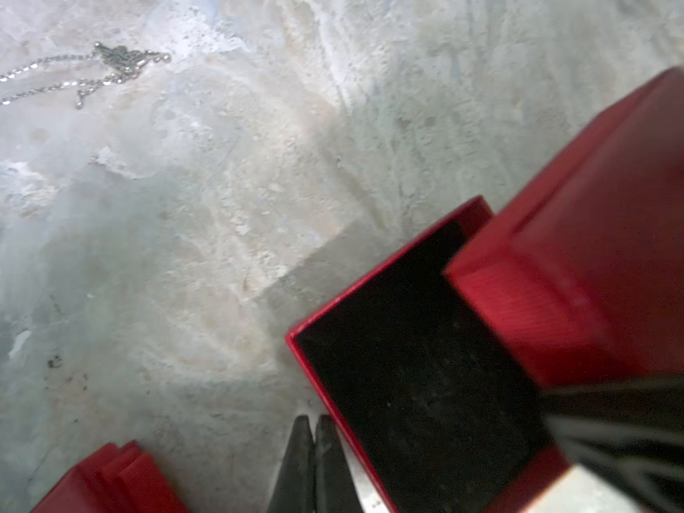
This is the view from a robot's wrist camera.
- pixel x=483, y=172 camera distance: 14.8 cm.
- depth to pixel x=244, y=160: 13.2 cm.
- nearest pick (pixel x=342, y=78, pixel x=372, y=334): Pixel x=372, y=334.
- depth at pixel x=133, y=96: 13.0 cm.
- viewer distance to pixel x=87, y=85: 12.8 cm.
